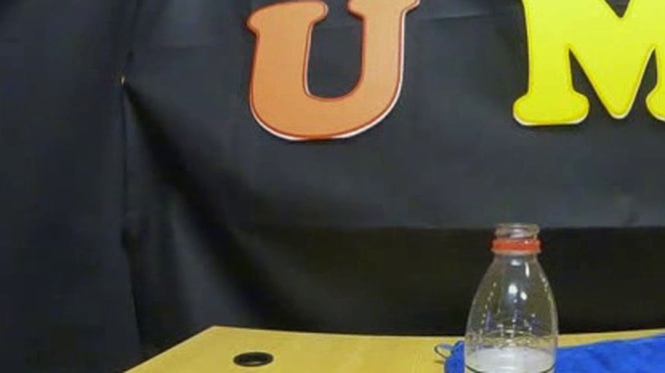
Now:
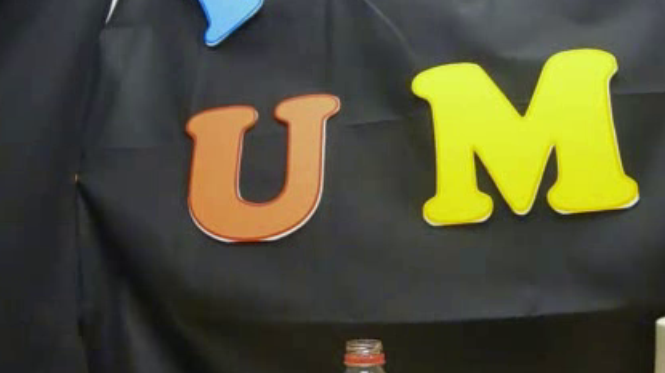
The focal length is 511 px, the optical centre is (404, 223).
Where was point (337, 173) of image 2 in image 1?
[417, 68]
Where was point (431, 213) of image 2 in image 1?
[522, 112]
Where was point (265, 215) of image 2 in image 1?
[336, 111]
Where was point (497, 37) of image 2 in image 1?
out of view
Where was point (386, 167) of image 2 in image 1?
[472, 63]
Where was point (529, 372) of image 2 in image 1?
[616, 292]
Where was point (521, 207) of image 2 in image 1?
[619, 110]
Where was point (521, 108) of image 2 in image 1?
[619, 9]
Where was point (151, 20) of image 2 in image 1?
out of view
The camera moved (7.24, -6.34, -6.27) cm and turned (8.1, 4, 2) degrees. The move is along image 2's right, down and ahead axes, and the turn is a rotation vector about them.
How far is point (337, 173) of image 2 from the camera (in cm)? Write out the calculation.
In image 1: (417, 68)
Lens distortion: too large to triangulate
Depth by eye ≈ 82.6 cm
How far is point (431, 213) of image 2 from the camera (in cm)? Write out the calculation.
In image 1: (522, 112)
Lens distortion: too large to triangulate
Depth by eye ≈ 78.3 cm
